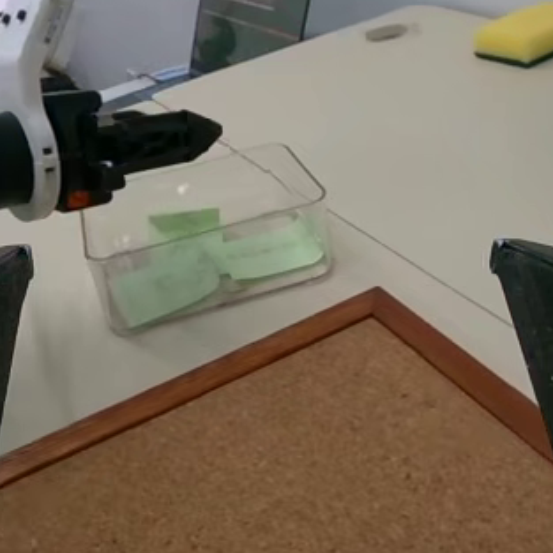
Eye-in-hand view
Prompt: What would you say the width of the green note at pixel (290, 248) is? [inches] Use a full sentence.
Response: The green note at pixel (290, 248) has a width of 1.1 inches.

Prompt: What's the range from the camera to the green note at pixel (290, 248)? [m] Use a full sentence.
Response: In this image, the depth of the green note at pixel (290, 248) is roughly 0.451 meters.

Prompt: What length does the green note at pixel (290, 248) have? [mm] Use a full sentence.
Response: Measured end to end, the green note at pixel (290, 248) is approximately 64 millimeters.

